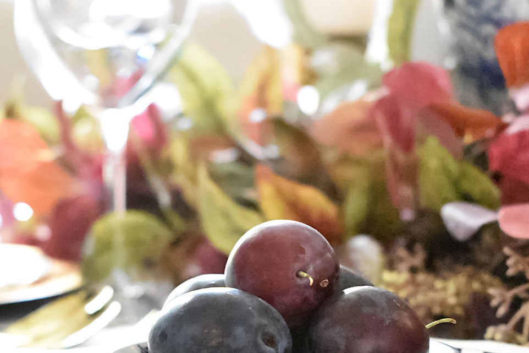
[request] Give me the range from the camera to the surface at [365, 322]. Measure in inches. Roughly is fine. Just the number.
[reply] 23
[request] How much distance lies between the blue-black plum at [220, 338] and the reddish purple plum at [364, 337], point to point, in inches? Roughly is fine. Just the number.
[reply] 2
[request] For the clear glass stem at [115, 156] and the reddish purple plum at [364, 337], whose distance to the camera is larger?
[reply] clear glass stem
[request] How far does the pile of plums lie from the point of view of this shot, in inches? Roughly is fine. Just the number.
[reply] 24
